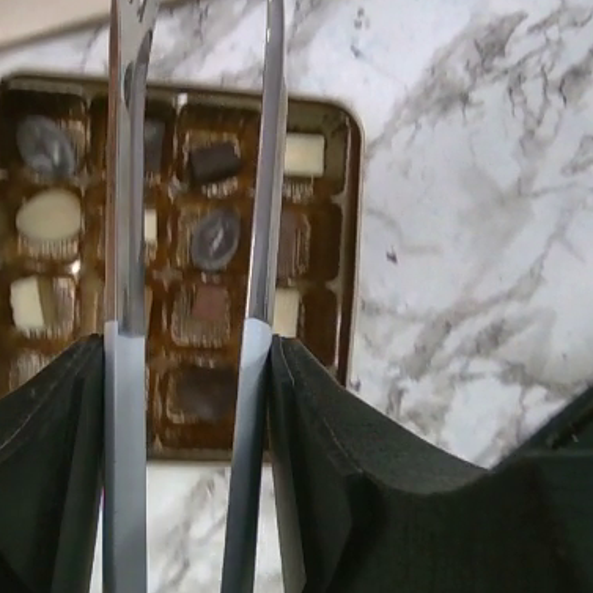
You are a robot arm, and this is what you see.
<question>Is the tin at (x=345, y=249) within a radius of 0.074 m around the gripper fingertips? Reply YES or NO.</question>
<answer>NO</answer>
